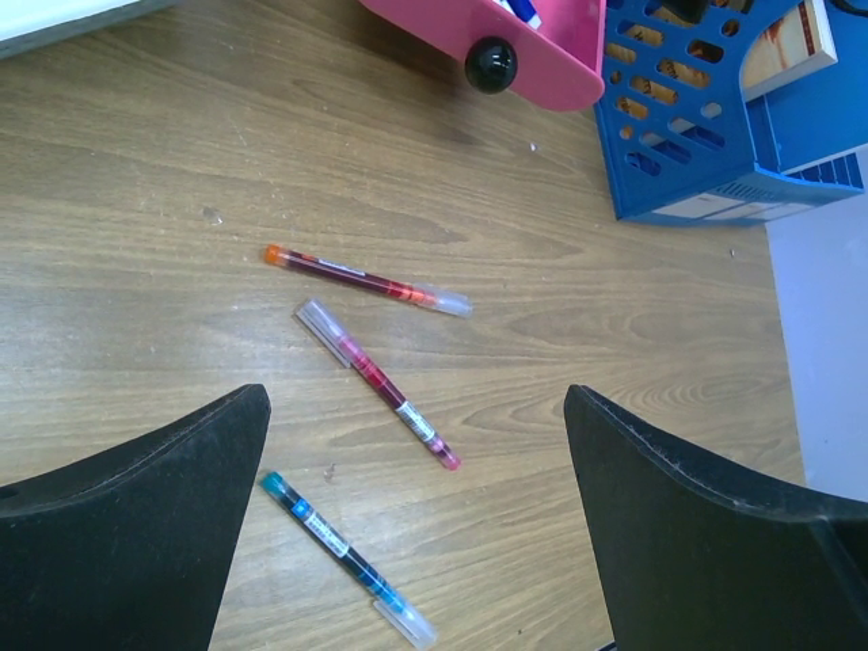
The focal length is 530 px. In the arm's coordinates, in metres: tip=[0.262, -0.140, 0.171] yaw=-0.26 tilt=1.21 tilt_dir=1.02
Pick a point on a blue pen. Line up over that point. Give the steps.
Blue pen: pixel (393, 606)
Where the gripper would land: (238, 425)
Error right in the picture ≈ 0.093 m
Error up in the picture ≈ -0.098 m
Picture right, in the arm's axes = (cos(yaw), sin(yaw)) = (cos(-0.26), sin(-0.26)) = (0.966, -0.257)
Picture up, in the arm's axes = (-sin(yaw), cos(yaw)) = (0.257, 0.966)
Move = error right × picture right + error up × picture up = 0.093 × (0.966, -0.257) + (-0.098) × (0.257, 0.966) = (0.065, -0.119) m
New position = tip + move = (0.262, -0.140) + (0.065, -0.119) = (0.327, -0.259) m
Length of the move = √(0.065² + (-0.119)²) = 0.136 m
Already lined up (within 0.02 m)? 0.136 ≥ 0.02, so no
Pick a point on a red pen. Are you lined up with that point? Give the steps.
Red pen: pixel (312, 312)
Where the gripper would land: (238, 425)
Error right in the picture ≈ 0.033 m
Error up in the picture ≈ 0.064 m
Picture right, in the arm's axes = (cos(yaw), sin(yaw)) = (cos(-0.26), sin(-0.26)) = (0.966, -0.257)
Picture up, in the arm's axes = (-sin(yaw), cos(yaw)) = (0.257, 0.966)
Move = error right × picture right + error up × picture up = 0.033 × (0.966, -0.257) + 0.064 × (0.257, 0.966) = (0.048, 0.053) m
New position = tip + move = (0.262, -0.140) + (0.048, 0.053) = (0.310, -0.087) m
Length of the move = √(0.048² + 0.053²) = 0.072 m
Lined up (within 0.02 m)? 0.072 ≥ 0.02, so no
